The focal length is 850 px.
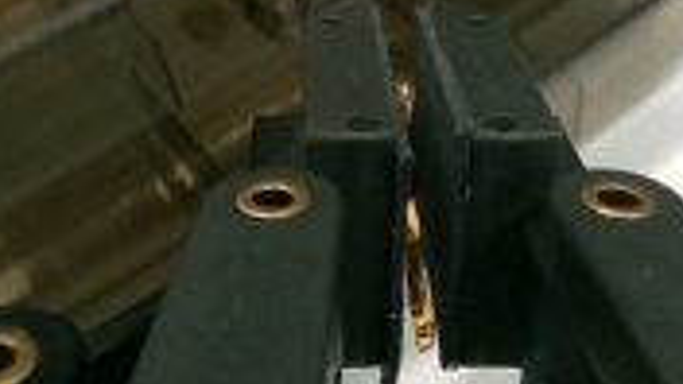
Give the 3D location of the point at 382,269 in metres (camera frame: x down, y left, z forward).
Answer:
(0.008, -0.004, 0.086)

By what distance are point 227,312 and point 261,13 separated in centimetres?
11.0

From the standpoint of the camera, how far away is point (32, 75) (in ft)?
0.46

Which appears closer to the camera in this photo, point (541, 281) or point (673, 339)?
point (673, 339)

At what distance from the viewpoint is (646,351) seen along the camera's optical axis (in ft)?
0.20

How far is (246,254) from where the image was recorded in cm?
6.9

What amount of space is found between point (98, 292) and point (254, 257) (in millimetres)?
101

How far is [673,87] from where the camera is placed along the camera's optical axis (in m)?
0.25

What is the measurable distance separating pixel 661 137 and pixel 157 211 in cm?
15.0

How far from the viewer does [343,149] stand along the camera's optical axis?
0.269 feet

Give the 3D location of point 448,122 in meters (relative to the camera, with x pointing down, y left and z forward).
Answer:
(-0.007, -0.011, 0.086)

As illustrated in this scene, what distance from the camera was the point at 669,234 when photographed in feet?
0.23

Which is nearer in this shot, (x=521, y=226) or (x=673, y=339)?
(x=673, y=339)

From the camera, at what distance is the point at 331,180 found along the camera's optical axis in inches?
3.27

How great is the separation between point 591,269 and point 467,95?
2.6cm

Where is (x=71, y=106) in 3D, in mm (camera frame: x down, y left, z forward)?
(-15, 48, 149)

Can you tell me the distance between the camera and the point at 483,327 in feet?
0.29

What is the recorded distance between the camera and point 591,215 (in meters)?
0.07

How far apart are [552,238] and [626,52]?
0.12 metres

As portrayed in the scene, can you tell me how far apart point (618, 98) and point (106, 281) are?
12.1 cm
